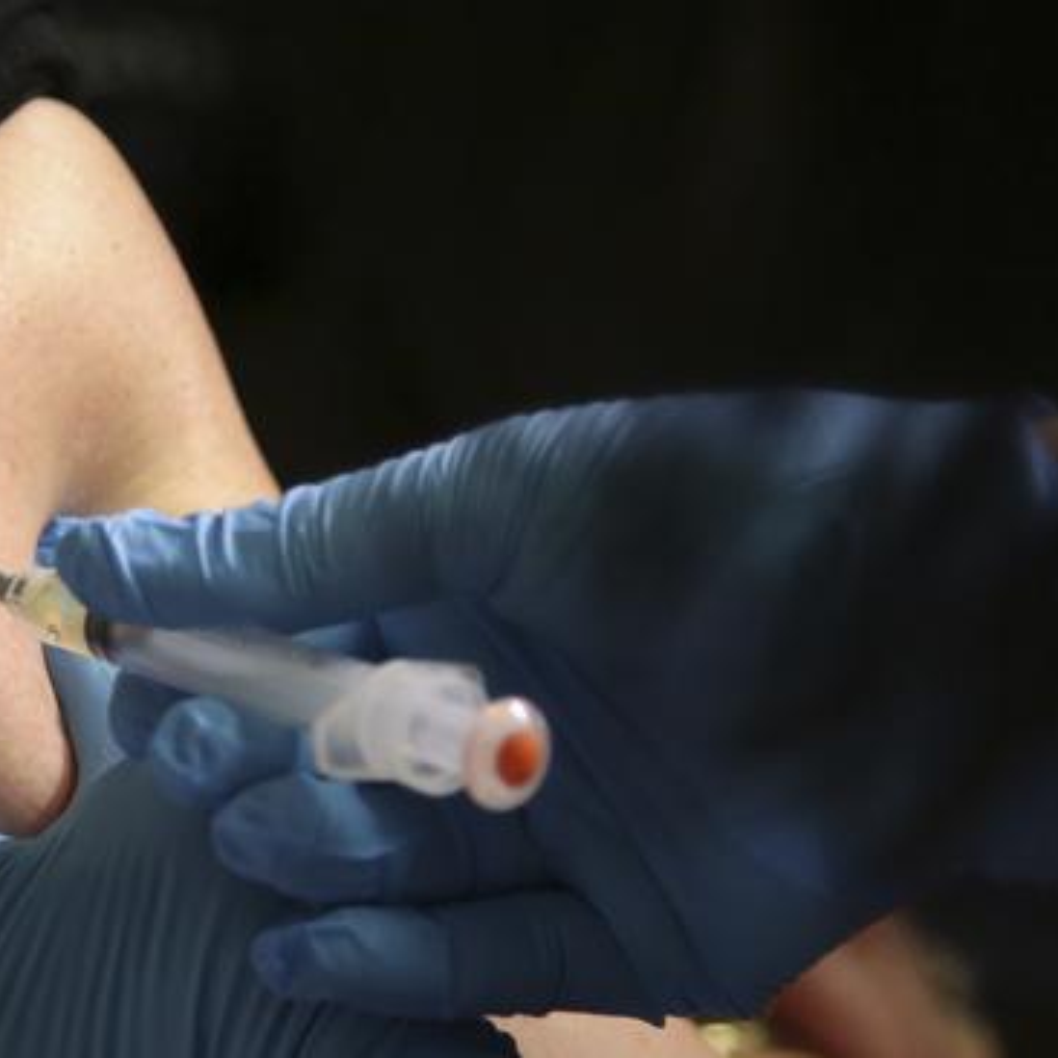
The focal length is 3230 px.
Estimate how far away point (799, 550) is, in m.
0.47
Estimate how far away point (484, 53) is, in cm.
49.4
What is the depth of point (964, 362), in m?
0.43
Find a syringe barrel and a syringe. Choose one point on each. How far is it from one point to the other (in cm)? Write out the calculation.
Syringe barrel: pixel (235, 666), depth ≈ 51.3 cm
Syringe: pixel (310, 692), depth ≈ 50.0 cm
Gap in the image plane ≈ 1.2 cm
Depth gap = 51.3 − 50.0 = 1.3 cm
Total distance = √(gap in the image plane² + depth gap²) = √(1.2² + 1.3²) = 1.8 cm
